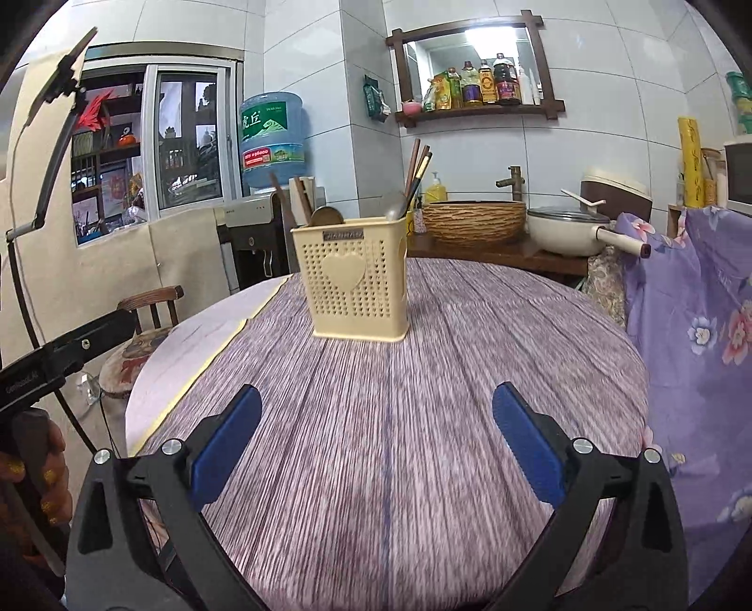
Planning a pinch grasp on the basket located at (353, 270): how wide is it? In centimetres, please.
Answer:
13.5
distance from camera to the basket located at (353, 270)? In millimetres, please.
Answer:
346
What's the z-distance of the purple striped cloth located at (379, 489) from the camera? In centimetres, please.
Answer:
17.3
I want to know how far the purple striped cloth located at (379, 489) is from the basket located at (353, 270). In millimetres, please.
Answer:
244
